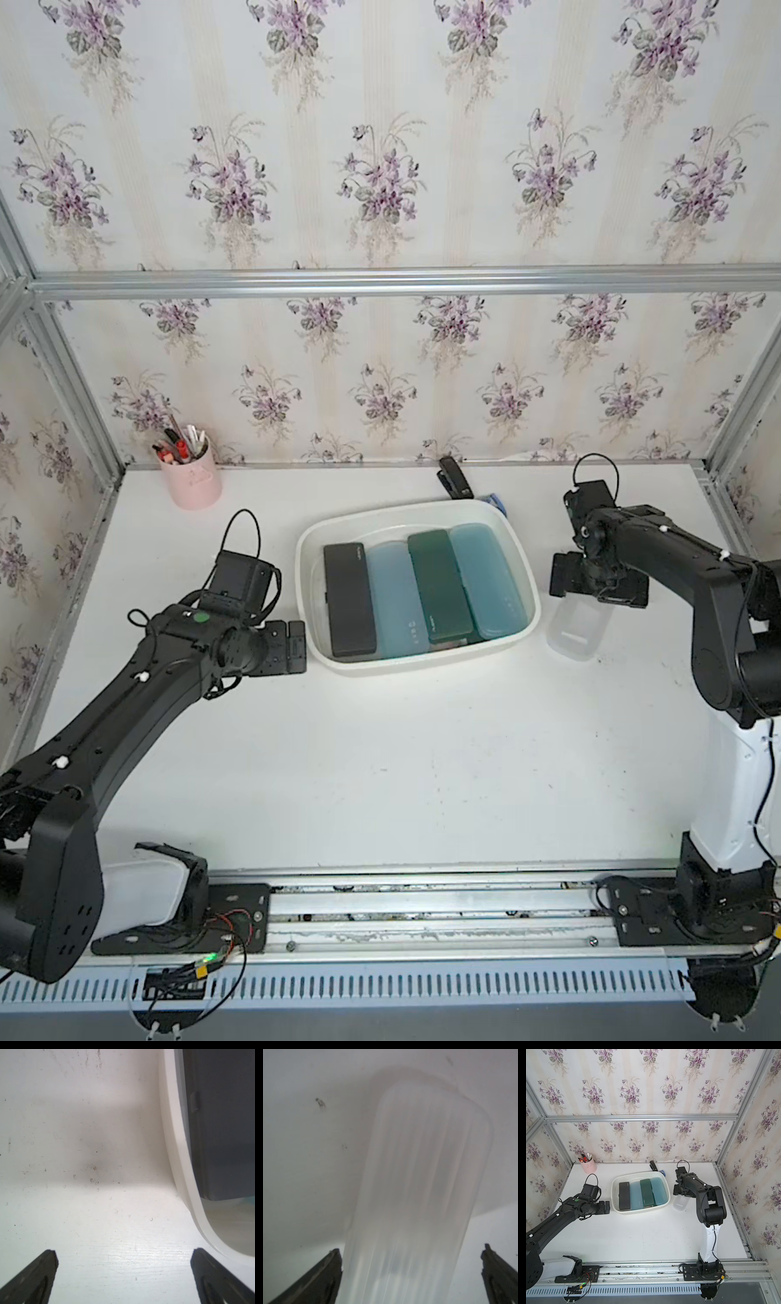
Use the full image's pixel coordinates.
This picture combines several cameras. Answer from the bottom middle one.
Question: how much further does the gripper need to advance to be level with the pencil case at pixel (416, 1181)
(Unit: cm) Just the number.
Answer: 3.2

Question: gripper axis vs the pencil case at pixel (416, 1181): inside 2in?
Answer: yes

